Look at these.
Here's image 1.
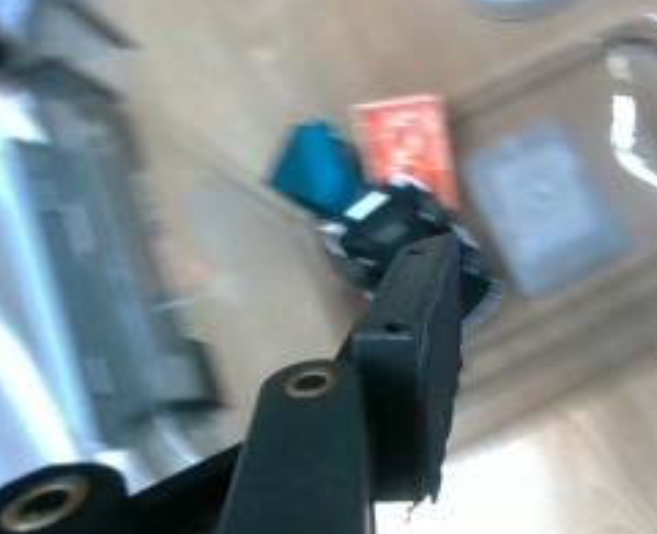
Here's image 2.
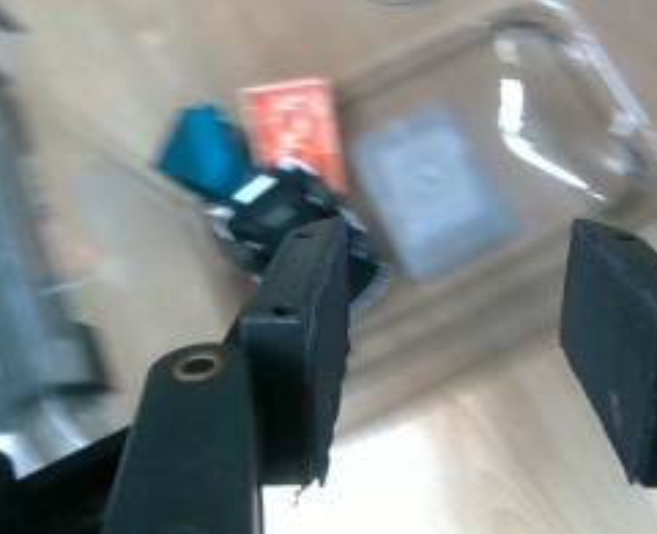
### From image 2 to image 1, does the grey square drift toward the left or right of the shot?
Right

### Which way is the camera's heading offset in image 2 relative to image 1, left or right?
Right

